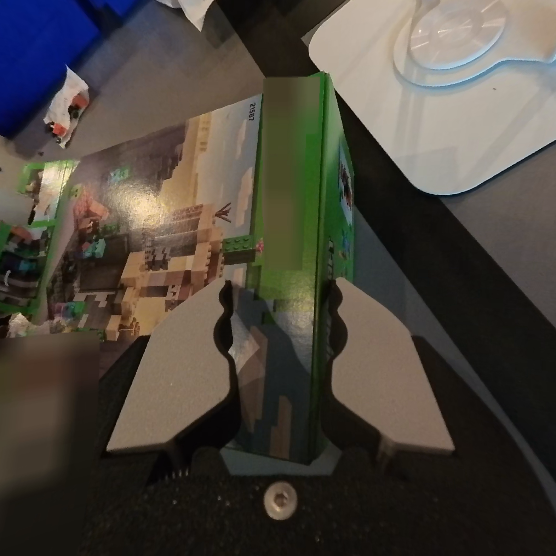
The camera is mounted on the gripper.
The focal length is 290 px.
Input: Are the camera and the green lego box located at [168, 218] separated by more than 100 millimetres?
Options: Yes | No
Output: Yes
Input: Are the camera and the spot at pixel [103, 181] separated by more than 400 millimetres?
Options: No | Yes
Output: No
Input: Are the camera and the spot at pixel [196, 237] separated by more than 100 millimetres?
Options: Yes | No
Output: Yes
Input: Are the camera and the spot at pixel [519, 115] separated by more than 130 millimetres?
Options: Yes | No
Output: Yes
